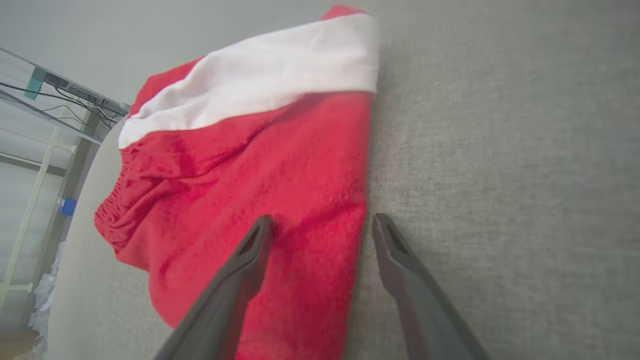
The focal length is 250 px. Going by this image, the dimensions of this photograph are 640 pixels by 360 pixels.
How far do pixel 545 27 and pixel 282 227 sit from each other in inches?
5.00

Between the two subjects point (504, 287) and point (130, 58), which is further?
point (130, 58)

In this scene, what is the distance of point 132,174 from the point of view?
15.1 cm

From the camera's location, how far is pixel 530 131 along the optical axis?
7.9 cm

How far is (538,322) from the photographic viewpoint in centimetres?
6.5

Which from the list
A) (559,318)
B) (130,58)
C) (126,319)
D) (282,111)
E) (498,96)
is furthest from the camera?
(130,58)

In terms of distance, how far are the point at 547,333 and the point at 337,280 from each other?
0.064 m

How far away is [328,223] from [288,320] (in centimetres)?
4.2

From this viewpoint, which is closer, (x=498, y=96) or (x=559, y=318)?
(x=559, y=318)

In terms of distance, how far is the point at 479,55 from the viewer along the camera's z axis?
9.7 cm

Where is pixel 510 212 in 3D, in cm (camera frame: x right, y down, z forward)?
(6.0, 0.4, 7.6)

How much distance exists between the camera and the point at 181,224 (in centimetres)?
14.0

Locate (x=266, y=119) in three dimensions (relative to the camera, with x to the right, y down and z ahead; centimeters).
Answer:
(-2.6, -4.0, 12.2)

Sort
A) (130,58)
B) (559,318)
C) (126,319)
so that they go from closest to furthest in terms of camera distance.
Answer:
1. (559,318)
2. (126,319)
3. (130,58)

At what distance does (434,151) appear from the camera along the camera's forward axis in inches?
3.75

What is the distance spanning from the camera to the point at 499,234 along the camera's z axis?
76mm

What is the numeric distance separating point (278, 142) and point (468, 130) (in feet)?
0.266

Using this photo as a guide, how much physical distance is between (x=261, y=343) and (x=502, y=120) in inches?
4.93

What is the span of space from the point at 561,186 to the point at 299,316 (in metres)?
0.098

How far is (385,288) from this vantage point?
86 millimetres

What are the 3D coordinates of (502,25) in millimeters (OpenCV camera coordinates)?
(73, -70, 95)

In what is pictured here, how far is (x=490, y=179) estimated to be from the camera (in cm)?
8.2

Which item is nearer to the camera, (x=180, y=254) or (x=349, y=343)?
(x=349, y=343)
